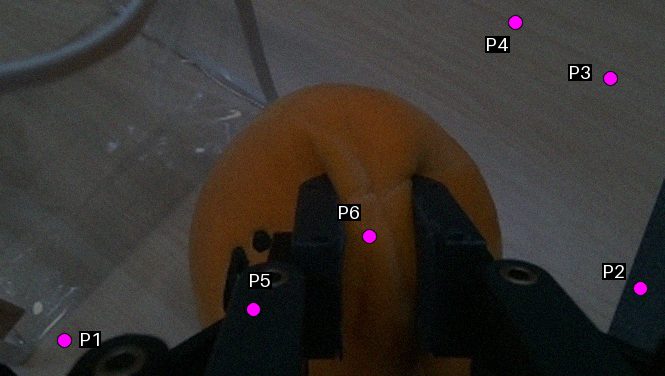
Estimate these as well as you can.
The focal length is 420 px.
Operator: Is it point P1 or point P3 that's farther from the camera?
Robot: point P3
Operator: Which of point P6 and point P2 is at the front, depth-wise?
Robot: point P6
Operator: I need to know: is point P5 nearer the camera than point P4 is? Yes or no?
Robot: yes
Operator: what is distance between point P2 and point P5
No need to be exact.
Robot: around 113 cm
